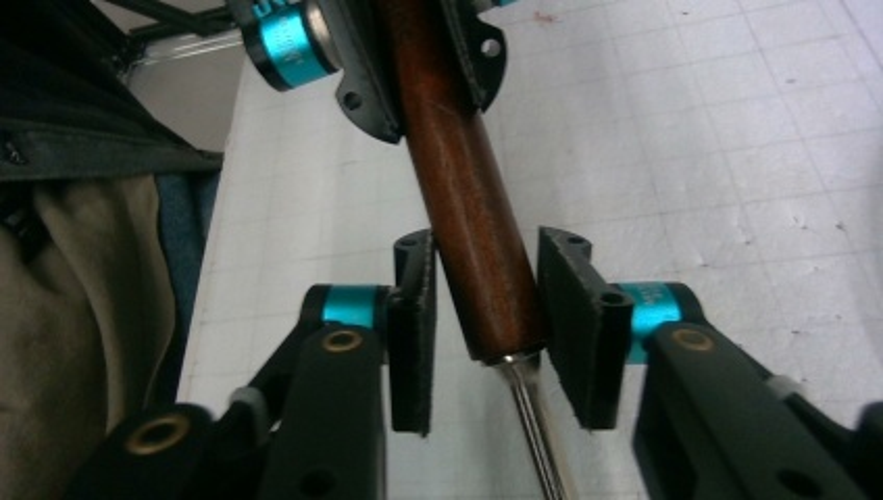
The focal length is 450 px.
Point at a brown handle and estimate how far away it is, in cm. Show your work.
Location: (448, 146)
Endpoints: (420, 185), (494, 163)
Size in the image = sqrt((494 - 420)**2 + (185 - 163)**2) = 77 px
Physical size ~ 1.5 cm
Distance = focal length * physical size / size in the image = 450 * 1.5 / 77 = 8.8 cm
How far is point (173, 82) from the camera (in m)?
1.28
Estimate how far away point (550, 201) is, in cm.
15.6
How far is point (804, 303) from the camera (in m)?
0.13
